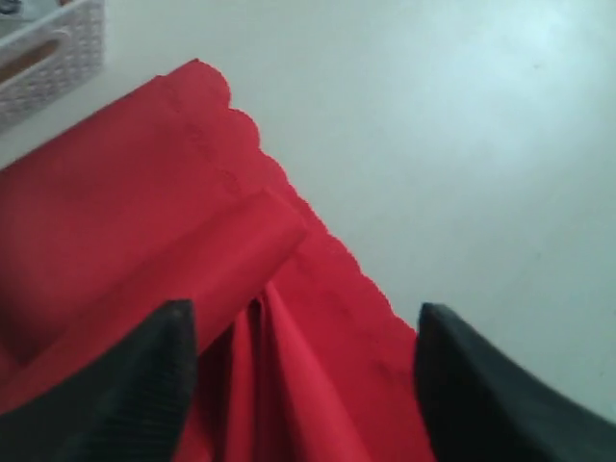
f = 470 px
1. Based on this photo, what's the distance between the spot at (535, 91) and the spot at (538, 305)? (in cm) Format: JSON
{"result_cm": 19.4}
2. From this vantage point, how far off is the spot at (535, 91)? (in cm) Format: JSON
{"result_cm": 43.9}
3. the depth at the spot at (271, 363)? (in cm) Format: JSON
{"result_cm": 29.0}
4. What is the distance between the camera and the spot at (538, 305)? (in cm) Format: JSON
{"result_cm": 38.4}
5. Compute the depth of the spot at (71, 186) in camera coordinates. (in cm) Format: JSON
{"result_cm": 28.1}
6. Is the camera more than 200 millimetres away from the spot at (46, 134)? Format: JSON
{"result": true}
